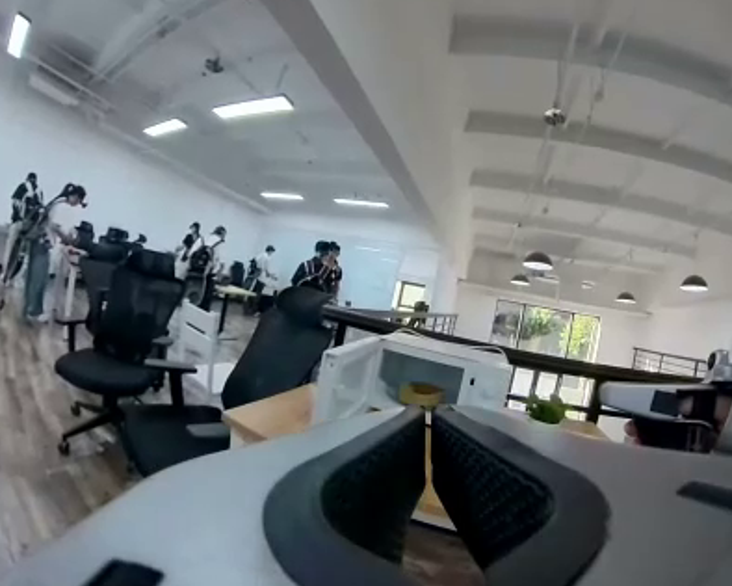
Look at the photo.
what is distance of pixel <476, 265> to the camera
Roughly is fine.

20 ft.

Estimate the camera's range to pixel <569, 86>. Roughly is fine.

7 ft.

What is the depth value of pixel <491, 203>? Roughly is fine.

17 ft.

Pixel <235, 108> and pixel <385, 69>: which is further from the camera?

Pixel <235, 108>.

